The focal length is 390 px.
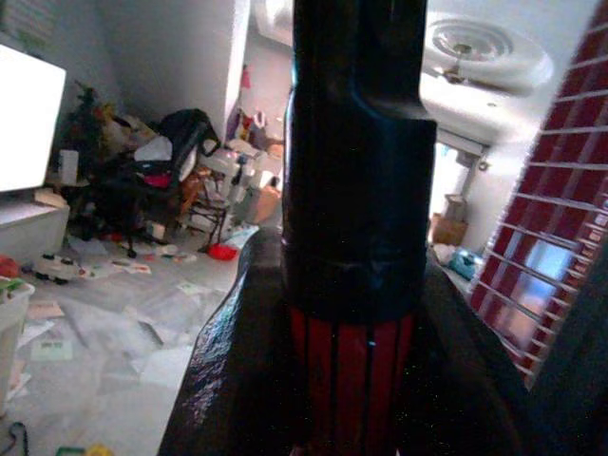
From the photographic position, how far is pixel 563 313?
1.518 feet

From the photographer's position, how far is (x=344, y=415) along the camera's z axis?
63 mm

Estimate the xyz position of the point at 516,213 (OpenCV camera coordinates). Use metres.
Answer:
(0.325, -0.022, 0.591)

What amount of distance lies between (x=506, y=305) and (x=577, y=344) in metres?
0.102

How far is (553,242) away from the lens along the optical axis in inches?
20.03

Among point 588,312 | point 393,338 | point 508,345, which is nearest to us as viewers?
point 393,338

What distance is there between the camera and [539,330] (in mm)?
487

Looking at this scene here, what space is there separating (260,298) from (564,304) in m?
0.519

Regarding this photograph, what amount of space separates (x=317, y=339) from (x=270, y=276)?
1.5 centimetres

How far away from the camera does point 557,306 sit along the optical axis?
47.3 cm

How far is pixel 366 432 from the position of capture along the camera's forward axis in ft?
0.208

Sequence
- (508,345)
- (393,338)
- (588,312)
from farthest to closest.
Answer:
(508,345)
(588,312)
(393,338)

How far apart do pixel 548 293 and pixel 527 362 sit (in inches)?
3.62

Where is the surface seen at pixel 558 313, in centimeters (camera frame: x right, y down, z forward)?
(31.0, 10.5, 46.9)

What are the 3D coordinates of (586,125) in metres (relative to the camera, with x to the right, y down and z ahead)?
(0.376, -0.135, 0.512)

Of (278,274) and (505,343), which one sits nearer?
(278,274)

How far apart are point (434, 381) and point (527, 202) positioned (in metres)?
0.610

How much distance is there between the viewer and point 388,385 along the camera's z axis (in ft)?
0.199

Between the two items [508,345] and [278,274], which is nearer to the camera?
[278,274]

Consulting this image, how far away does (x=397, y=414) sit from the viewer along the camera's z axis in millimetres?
63

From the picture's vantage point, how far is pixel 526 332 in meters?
0.503

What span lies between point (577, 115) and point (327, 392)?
0.629 meters

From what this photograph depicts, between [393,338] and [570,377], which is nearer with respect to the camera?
[393,338]
